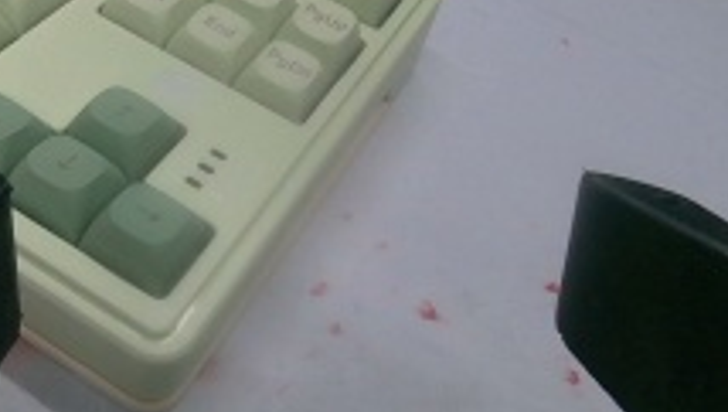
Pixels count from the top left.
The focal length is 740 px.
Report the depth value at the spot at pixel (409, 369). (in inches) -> Its depth is about 6.7 in.
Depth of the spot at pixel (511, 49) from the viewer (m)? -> It's roughly 0.278 m from the lens.
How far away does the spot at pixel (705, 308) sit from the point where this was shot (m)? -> Maybe 0.084 m.
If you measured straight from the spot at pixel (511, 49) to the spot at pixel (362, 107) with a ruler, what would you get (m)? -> 0.112 m or so.
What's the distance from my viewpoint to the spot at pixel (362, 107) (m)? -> Estimated at 0.184 m.
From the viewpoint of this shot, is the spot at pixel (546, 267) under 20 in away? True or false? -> True.
